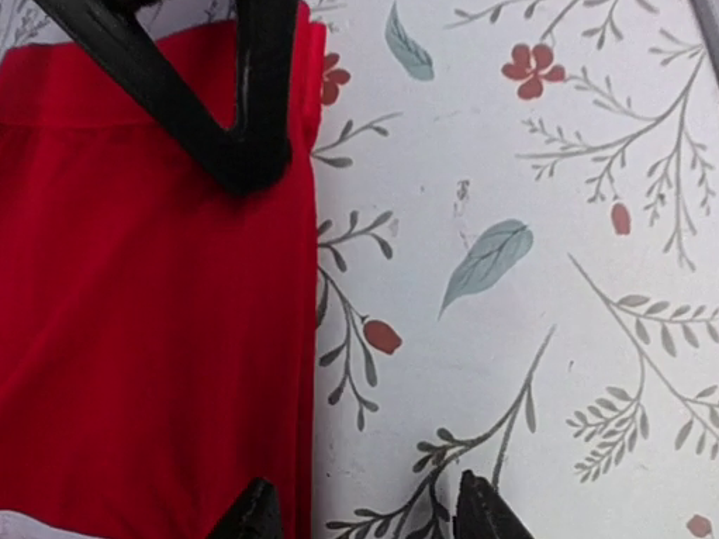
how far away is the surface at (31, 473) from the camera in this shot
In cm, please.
approximately 13.0 cm
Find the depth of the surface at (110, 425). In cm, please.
approximately 12.9 cm
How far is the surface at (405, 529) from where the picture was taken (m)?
approximately 0.114 m
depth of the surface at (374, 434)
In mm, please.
approximately 120 mm
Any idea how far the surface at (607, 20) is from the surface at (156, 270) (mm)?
approximately 156 mm
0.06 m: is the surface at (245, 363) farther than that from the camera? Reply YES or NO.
YES
